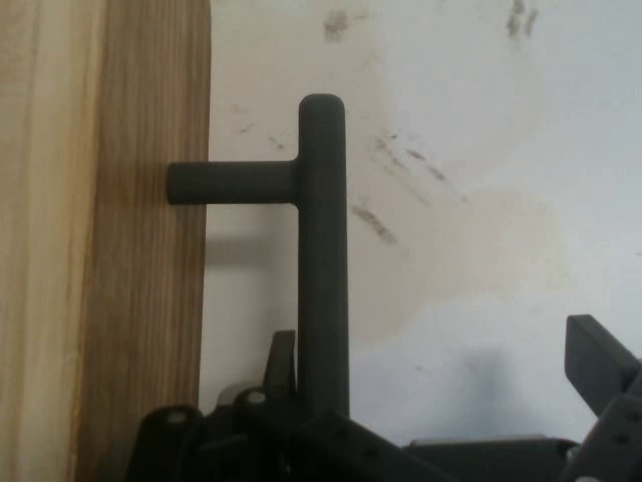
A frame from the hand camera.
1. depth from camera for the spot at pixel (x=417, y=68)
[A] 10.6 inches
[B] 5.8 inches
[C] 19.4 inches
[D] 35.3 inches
A
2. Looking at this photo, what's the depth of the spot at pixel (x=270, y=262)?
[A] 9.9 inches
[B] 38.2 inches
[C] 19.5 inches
A
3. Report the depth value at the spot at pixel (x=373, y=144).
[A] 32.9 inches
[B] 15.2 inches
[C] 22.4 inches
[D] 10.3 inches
D
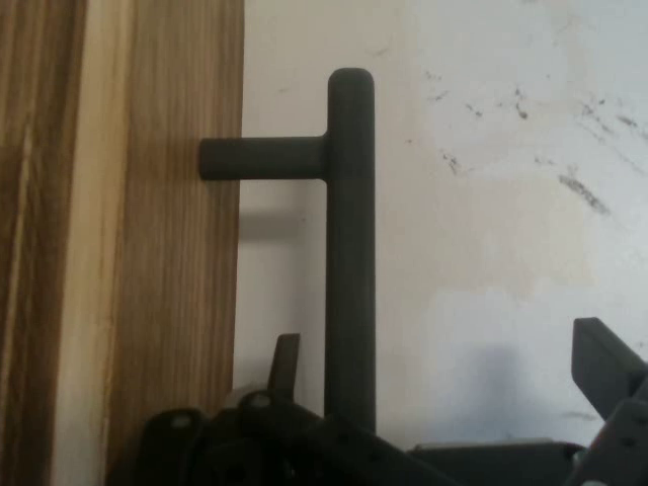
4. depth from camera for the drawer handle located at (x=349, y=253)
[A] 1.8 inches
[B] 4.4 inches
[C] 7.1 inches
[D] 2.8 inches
C
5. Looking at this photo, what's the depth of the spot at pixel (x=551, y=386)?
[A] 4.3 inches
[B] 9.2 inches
B
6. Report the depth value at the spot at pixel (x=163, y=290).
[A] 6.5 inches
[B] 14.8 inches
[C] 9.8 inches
A
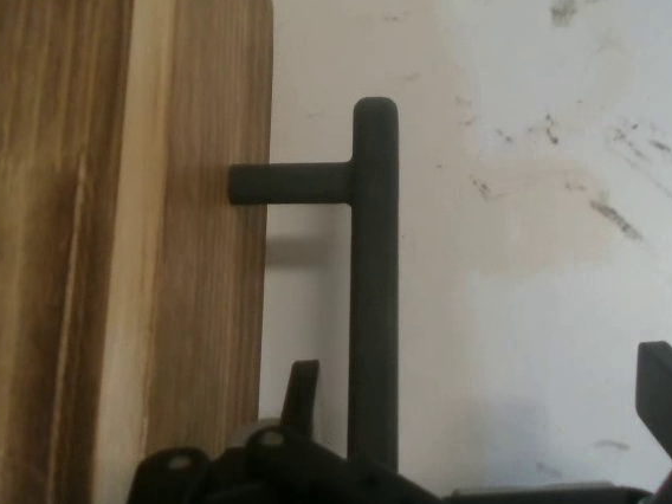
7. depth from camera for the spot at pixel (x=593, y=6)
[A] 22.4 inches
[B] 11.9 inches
B
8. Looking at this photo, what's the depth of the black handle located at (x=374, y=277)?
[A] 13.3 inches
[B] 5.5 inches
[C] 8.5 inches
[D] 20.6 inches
C
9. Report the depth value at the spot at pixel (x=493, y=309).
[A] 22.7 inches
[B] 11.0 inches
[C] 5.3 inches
B
